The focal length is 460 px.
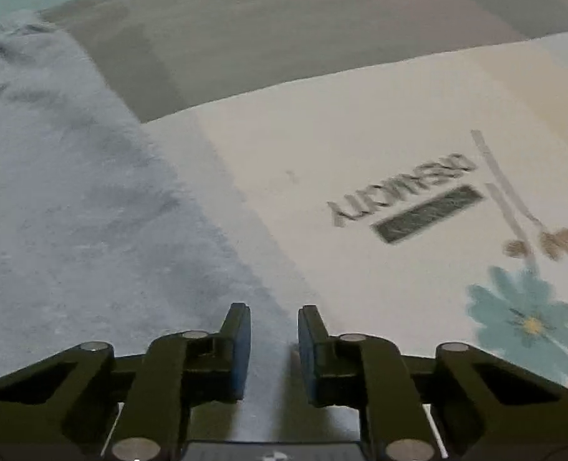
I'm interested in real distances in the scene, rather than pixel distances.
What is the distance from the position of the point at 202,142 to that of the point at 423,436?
0.218 meters

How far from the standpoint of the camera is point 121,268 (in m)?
0.193

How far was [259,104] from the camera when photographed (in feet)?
0.920

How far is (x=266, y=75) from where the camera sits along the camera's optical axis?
30.1cm

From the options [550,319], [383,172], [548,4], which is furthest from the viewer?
[548,4]

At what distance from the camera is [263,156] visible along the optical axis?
0.828 feet

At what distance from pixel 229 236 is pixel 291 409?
8.8 centimetres

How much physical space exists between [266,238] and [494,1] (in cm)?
44.4

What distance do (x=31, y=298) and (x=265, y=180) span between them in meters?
0.130

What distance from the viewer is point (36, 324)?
0.172m

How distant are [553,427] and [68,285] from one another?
18.5cm

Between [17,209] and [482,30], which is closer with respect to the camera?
[17,209]

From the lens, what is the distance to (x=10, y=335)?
6.57 inches

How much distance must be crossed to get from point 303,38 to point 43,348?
0.285 m

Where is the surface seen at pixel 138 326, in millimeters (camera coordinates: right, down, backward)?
(-58, 39, -178)

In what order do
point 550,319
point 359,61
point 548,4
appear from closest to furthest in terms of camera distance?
point 550,319 < point 359,61 < point 548,4

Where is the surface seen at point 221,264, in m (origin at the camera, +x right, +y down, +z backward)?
(-0.027, 0.015, -0.197)

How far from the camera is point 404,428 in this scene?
0.064 meters

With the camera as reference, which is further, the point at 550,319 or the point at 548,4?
the point at 548,4

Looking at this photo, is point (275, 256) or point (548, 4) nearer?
point (275, 256)

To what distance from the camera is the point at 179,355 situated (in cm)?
8.9

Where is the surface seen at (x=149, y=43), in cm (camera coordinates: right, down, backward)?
(-10.1, -13.9, -31.9)

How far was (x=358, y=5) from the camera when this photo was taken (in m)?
0.392
